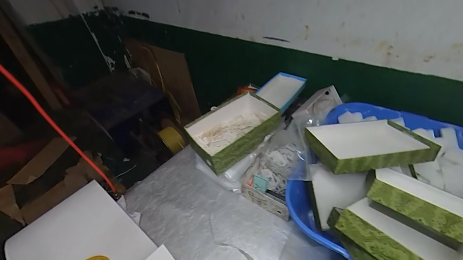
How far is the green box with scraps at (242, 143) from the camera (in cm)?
76.9
